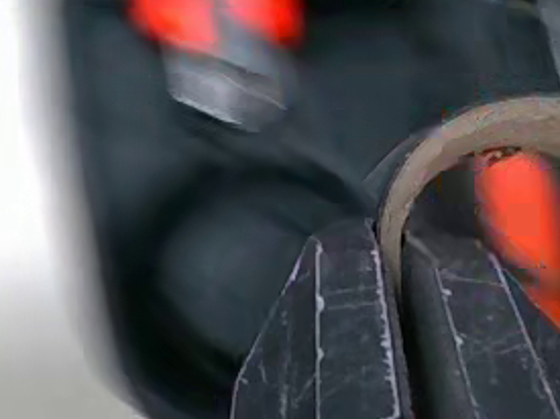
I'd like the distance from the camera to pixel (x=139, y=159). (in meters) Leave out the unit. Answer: 0.180
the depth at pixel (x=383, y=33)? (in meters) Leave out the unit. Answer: 0.193
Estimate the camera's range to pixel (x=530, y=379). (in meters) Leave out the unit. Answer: 0.066
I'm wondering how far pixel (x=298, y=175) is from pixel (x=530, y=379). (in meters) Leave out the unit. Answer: 0.113
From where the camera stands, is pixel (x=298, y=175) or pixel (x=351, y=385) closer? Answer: pixel (x=351, y=385)
